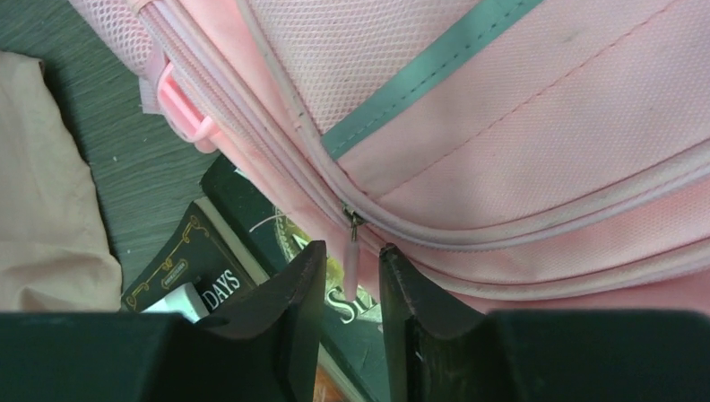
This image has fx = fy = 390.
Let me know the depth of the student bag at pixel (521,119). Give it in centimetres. 10.1 centimetres.
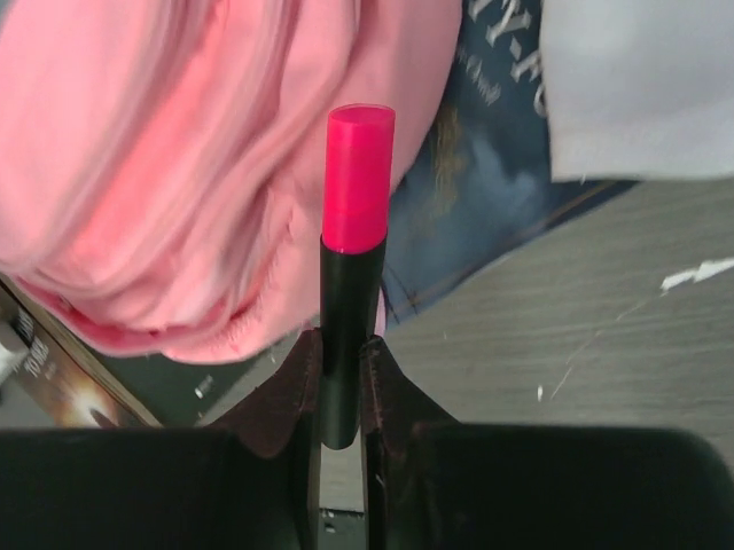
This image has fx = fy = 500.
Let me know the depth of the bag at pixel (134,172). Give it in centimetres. 17.3 centimetres.
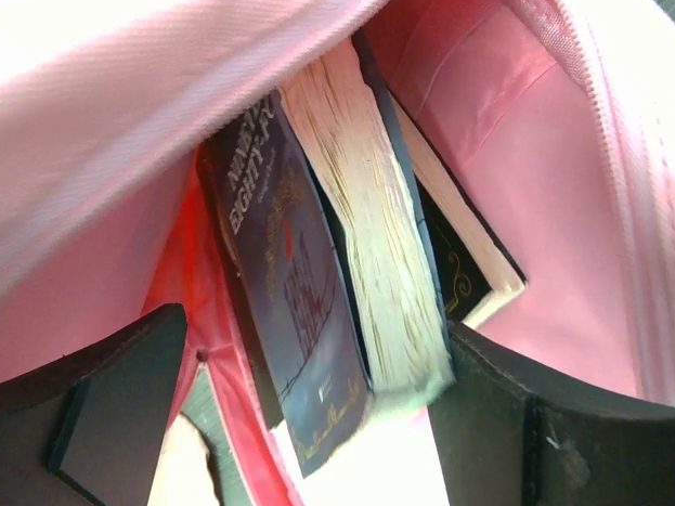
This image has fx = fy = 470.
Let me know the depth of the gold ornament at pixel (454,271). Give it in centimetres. 17.6 centimetres.
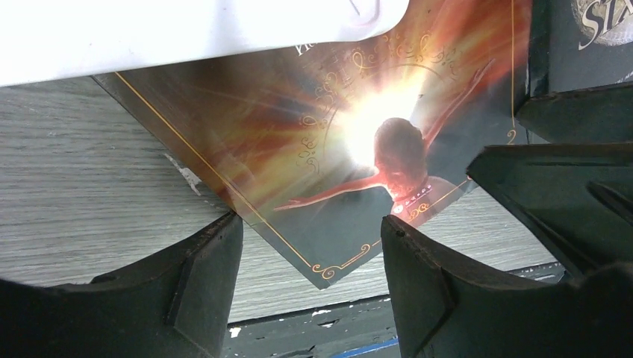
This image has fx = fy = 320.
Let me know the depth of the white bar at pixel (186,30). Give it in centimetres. 7.6 centimetres.
